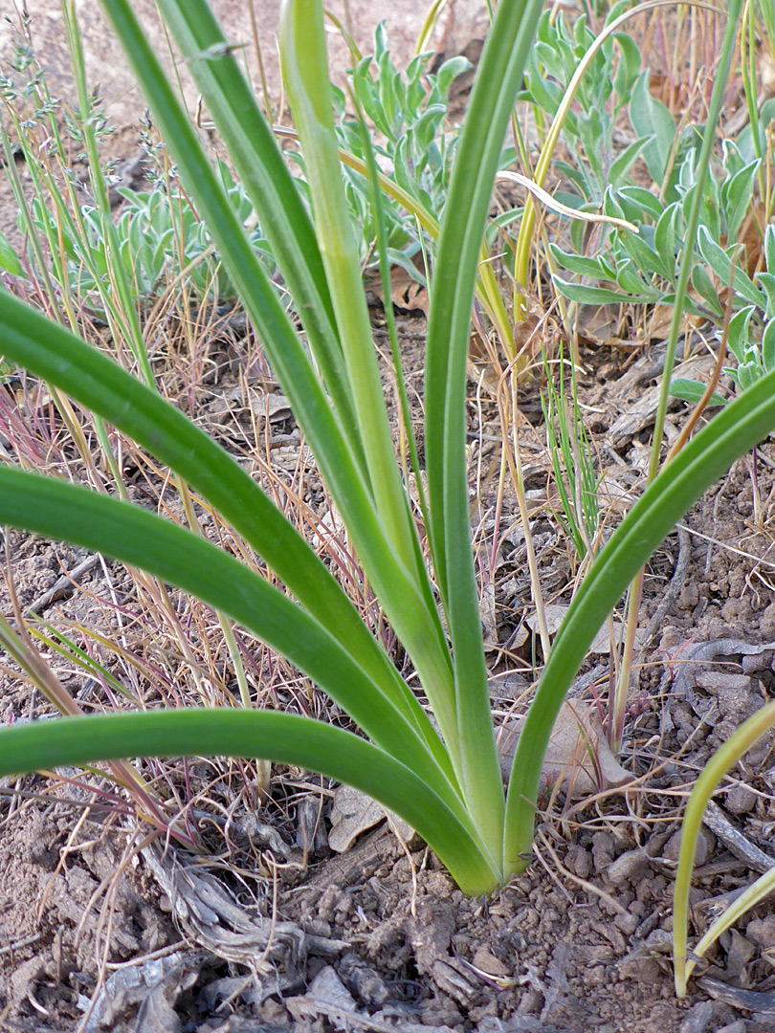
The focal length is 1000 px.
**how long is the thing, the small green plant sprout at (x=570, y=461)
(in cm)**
7.5 cm, roughly.

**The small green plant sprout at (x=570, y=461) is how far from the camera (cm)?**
The depth is 35.4 cm.

